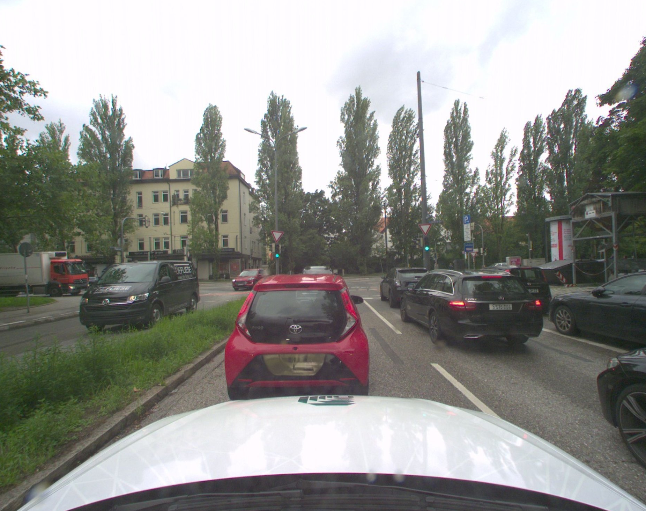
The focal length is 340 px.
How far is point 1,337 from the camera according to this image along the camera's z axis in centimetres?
914

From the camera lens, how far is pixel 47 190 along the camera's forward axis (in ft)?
46.2

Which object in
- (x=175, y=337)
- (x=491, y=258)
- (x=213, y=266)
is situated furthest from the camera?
(x=213, y=266)

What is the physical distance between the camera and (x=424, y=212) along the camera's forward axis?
55912 mm

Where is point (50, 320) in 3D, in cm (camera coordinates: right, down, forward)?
(-995, 234, 1222)

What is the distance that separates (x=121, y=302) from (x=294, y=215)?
43.7 metres

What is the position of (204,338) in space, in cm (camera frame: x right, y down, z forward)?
(-214, 149, 603)

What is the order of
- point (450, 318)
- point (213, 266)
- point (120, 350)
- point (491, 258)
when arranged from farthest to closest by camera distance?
point (213, 266)
point (491, 258)
point (450, 318)
point (120, 350)

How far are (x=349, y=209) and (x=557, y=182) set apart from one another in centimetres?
4060

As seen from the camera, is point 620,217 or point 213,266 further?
point 213,266

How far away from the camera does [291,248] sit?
53073 mm

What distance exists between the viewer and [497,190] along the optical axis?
192 ft

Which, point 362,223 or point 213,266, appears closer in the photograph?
point 362,223

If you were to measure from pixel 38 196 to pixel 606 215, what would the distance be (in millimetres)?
24494

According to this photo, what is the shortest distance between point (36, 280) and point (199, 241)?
80.8ft

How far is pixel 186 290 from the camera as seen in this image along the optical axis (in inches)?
462

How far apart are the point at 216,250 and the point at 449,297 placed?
49.9 meters

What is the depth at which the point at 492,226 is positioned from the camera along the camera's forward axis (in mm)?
65100

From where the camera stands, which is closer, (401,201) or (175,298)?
(175,298)

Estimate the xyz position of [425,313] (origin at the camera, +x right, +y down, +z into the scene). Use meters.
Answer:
(2.28, 1.28, 7.52)

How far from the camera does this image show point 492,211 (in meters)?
60.8

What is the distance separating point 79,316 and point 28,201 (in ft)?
15.7

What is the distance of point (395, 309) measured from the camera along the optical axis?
40.2 ft
